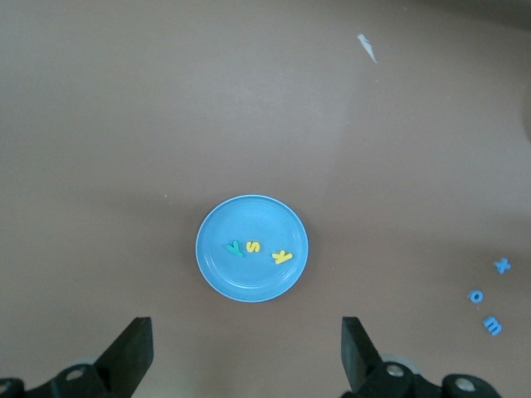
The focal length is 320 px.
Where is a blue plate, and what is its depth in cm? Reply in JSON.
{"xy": [247, 275], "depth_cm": 59.4}
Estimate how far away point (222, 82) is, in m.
0.537
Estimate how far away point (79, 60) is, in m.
0.518
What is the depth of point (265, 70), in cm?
53.8
